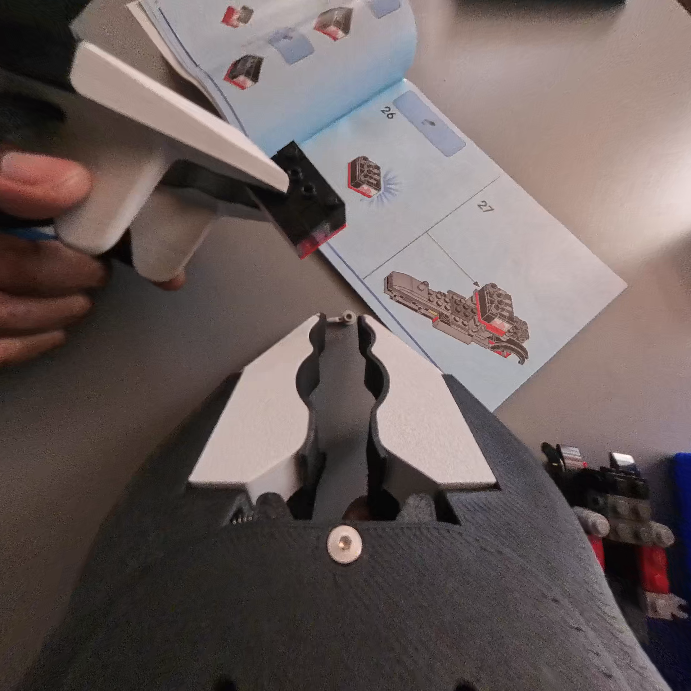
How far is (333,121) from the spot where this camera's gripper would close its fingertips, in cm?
13.5

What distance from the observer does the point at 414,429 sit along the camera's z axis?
0.077 metres

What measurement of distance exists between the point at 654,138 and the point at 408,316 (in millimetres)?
214

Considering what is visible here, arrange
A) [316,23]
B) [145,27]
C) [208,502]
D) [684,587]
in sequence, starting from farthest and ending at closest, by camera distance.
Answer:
[145,27] → [316,23] → [684,587] → [208,502]

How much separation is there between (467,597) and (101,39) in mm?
357

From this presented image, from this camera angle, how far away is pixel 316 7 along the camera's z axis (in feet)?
0.661

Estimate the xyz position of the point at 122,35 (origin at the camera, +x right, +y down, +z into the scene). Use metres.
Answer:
(-0.158, -0.220, 0.206)

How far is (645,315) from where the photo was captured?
16.5 cm

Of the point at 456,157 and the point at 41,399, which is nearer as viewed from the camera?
the point at 41,399

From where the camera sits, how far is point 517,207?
0.179m

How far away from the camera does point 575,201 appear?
0.598ft

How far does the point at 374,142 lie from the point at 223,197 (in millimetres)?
116

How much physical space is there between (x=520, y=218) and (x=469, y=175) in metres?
0.042

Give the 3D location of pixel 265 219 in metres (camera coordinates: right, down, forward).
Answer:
(-0.036, -0.057, 0.132)

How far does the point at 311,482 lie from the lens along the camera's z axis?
142 mm

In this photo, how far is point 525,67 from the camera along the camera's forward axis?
20.6cm

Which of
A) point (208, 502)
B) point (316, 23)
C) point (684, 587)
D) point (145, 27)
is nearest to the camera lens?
point (208, 502)

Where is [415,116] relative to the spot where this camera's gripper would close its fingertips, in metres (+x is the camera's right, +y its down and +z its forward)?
(0.048, -0.138, 0.040)

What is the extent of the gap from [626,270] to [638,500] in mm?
131

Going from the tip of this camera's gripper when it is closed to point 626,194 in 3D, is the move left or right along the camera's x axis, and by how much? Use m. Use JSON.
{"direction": "right", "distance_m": 0.179}

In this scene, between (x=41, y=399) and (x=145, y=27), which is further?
(x=145, y=27)

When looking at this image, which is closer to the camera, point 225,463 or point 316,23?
point 225,463

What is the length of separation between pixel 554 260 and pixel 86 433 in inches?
10.70

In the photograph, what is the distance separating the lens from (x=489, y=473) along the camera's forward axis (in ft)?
0.220

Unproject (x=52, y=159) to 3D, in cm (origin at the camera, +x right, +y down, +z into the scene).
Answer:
(-8.8, -5.6, 8.7)

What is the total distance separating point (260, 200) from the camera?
108 mm

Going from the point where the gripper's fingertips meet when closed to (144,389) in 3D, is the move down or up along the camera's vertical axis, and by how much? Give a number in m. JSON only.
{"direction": "down", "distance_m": 0.038}
